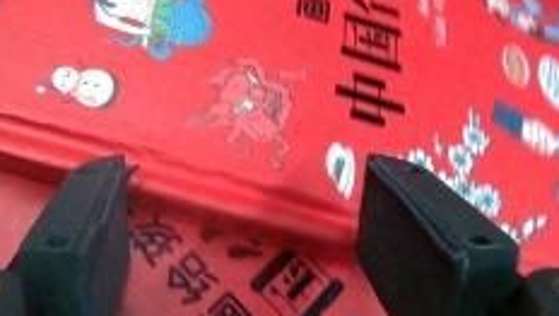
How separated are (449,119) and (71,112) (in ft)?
0.316

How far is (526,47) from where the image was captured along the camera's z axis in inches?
6.69

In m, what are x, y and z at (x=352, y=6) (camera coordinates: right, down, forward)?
(0.020, -0.043, 0.154)

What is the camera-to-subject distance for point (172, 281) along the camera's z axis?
0.101 m

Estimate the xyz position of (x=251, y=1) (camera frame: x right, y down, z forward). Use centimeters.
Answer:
(-0.8, -4.2, 14.2)

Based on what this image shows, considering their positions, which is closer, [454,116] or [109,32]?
[109,32]

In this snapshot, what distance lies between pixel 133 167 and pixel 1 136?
0.028 metres

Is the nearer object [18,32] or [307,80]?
[18,32]

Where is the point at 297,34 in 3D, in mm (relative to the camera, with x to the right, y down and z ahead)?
(4, -33, 142)

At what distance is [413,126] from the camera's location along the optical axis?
14.0 centimetres

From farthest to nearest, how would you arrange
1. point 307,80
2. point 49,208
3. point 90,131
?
point 307,80, point 90,131, point 49,208

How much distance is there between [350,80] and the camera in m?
0.141

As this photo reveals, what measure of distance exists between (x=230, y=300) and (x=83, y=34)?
2.75 inches

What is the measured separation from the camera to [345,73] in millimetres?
141

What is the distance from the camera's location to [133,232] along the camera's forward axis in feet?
0.332

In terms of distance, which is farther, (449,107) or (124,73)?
(449,107)

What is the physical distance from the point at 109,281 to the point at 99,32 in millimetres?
69

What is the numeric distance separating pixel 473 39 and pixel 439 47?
1.3cm

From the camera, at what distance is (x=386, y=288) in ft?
0.295

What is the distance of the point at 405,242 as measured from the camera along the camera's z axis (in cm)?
8.4

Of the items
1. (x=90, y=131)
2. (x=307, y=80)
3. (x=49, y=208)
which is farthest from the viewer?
(x=307, y=80)

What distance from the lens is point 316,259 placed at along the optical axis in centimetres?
11.7
